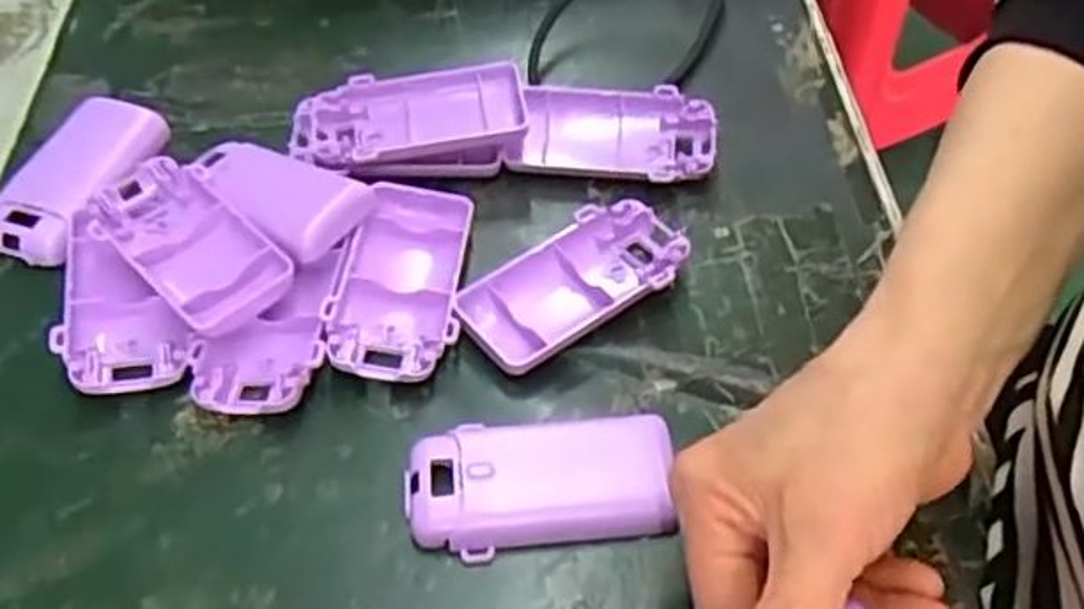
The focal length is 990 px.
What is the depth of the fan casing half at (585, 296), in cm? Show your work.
Edges: (472, 338), (663, 222)
Actual span ≈ 9.0 cm
Apparent span = √((663 - 472)² + (338 - 222)²) = 223 px
Distance = focal length × actual span / apparent span = 990 × 9.0 / 223 = 40.0 cm
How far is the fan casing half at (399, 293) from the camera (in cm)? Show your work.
Edges: (418, 187), (382, 380)
Actual span ≈ 7.9 cm
Apparent span = √((418 - 382)² + (380 - 187)²) = 196 px
Distance = focal length × actual span / apparent span = 990 × 7.9 / 196 = 39.9 cm
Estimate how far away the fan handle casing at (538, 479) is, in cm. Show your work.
Edges: (403, 499), (669, 484)
Actual span ≈ 9.3 cm
Apparent span = √((669 - 403)² + (499 - 484)²) = 266 px
Distance = focal length × actual span / apparent span = 990 × 9.3 / 266 = 34.6 cm
